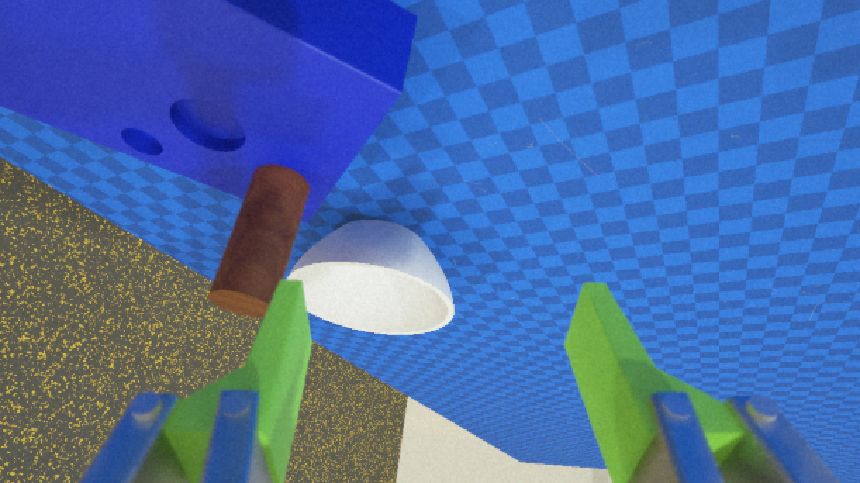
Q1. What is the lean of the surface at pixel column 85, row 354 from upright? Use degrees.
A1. 0

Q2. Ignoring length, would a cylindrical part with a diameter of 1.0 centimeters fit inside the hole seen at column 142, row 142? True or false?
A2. True

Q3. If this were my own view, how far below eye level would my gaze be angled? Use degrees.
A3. 31

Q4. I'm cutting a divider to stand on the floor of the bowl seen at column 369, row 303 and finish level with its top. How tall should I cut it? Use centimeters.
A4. 3.9

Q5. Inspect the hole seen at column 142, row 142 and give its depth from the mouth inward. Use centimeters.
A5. 0.7

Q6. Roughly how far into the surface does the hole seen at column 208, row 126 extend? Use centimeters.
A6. 0.6

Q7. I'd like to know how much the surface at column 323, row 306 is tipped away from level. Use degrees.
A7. 73

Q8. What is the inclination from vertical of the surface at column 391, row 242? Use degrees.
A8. 29

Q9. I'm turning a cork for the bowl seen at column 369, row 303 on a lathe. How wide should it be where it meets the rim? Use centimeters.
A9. 9.9

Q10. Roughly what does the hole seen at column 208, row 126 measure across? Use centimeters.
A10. 2.8

